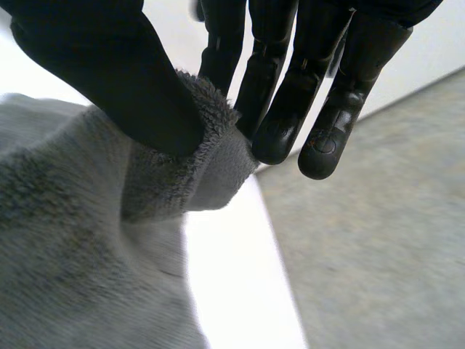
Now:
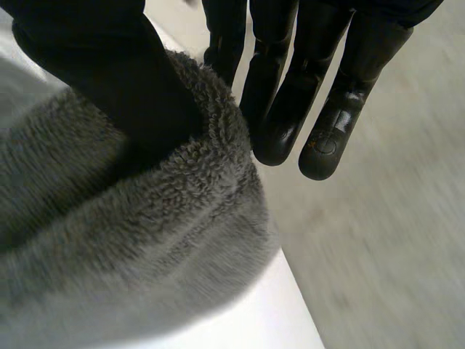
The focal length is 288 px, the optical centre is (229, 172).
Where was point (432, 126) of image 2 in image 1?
out of view
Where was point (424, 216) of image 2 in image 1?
out of view
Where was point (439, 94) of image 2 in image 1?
out of view
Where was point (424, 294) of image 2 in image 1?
out of view
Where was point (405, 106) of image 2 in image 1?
out of view
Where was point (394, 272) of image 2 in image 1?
out of view
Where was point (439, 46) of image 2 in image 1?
out of view
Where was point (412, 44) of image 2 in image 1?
out of view
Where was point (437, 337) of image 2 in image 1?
out of view
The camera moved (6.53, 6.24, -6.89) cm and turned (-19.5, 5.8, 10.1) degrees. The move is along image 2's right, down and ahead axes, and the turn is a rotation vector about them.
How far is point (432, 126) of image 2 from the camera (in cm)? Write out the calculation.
Match in image 1: out of view, so can't triangulate
Estimated depth ≈ 56.1 cm
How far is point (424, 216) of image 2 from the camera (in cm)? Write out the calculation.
Match in image 1: out of view, so can't triangulate
Estimated depth ≈ 53.5 cm
